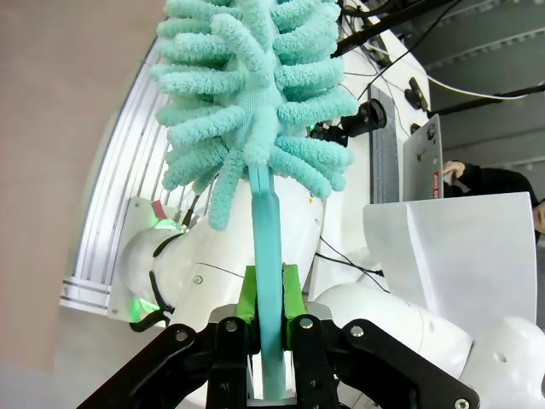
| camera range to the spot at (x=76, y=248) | 48.8 centimetres. |
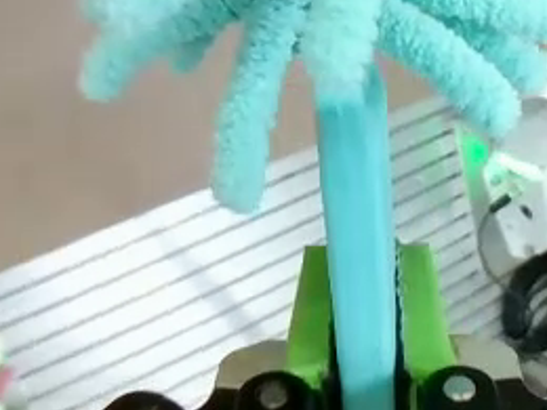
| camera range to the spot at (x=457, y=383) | 10.8 centimetres. |
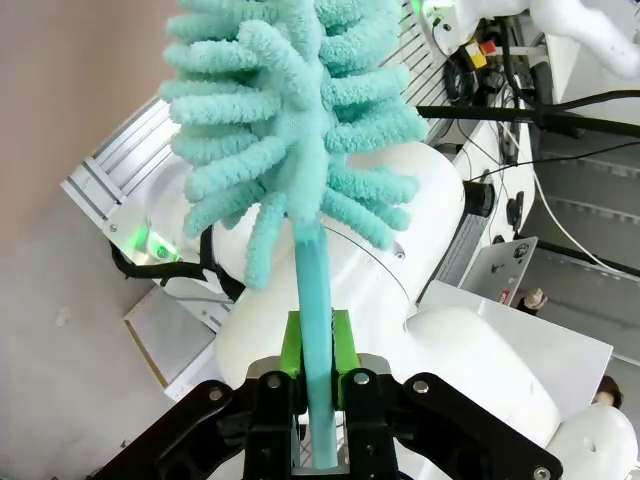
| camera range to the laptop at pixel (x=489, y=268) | 94.9 centimetres. |
